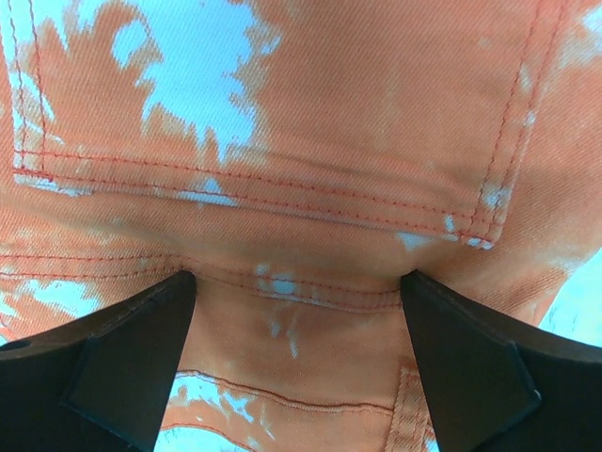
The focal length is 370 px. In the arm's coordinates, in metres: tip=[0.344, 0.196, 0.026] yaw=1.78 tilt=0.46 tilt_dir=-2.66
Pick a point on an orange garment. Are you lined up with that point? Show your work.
Orange garment: pixel (299, 153)
Where the gripper would land: (297, 277)
Gap right in the image ≈ 0.003 m
Gap up in the image ≈ 0.054 m
Image right, in the arm's axes = (cos(yaw), sin(yaw)) = (cos(1.78), sin(1.78)) = (-0.208, 0.978)
Image up, in the arm's axes = (-sin(yaw), cos(yaw)) = (-0.978, -0.208)
Move = gap right · image right + gap up · image up = 0.003 · (-0.208, 0.978) + 0.054 · (-0.978, -0.208) = (-0.053, -0.008) m
Goal = tip + move = (0.344, 0.196) + (-0.053, -0.008) = (0.291, 0.188) m
Length of the move = √((-0.053)² + (-0.008)²) = 0.054 m
Lined up (within 0.02 m)? 0.054 ≥ 0.02, so no
